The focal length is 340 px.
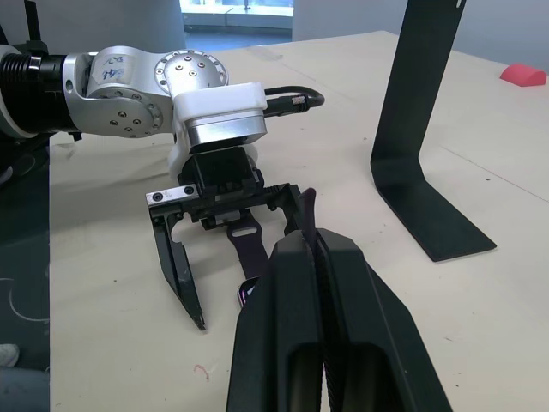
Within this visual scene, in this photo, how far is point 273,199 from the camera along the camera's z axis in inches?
9.62

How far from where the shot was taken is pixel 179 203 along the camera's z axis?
20.5cm

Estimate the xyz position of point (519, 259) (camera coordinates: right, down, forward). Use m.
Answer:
(0.177, 0.038, 0.240)

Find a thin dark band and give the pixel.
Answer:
[307,211]

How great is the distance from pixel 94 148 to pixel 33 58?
14.5 centimetres

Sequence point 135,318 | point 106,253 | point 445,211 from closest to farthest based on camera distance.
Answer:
point 135,318
point 106,253
point 445,211

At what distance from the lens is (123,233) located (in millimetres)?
252

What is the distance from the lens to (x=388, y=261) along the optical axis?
236 millimetres

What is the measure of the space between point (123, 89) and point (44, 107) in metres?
0.059

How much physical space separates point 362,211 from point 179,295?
16.2 cm

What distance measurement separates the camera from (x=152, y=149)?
354mm

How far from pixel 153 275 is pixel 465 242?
0.225 metres

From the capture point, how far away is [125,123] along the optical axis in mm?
240

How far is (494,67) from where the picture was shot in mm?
635

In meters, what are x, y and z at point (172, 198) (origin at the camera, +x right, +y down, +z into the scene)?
(-0.061, -0.005, 0.202)

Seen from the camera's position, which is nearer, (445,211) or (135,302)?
(135,302)

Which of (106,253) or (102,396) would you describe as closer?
(102,396)

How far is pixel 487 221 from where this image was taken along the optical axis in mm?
275
